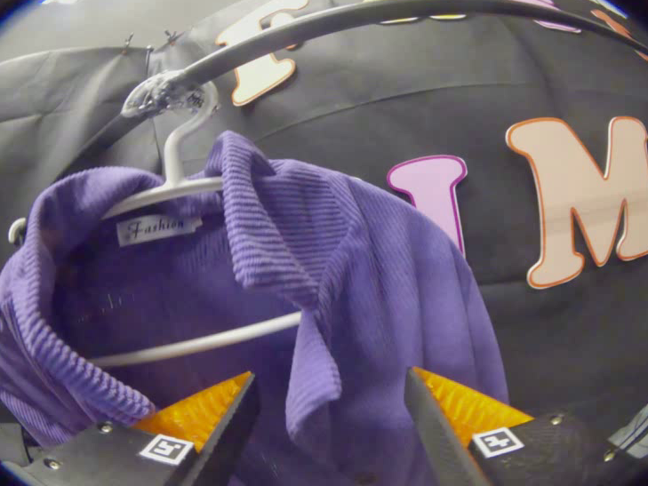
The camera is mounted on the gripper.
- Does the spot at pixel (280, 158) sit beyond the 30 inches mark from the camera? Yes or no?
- No
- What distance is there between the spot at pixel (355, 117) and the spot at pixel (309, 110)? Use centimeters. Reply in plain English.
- The distance of the spot at pixel (355, 117) from the spot at pixel (309, 110) is about 9.0 centimeters.
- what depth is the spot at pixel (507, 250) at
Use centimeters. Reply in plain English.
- In this image, the depth of the spot at pixel (507, 250) is roughly 38.3 centimeters.
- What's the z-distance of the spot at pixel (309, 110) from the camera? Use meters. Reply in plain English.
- The range from the camera to the spot at pixel (309, 110) is 0.474 meters.
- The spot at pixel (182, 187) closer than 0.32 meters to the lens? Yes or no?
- Yes
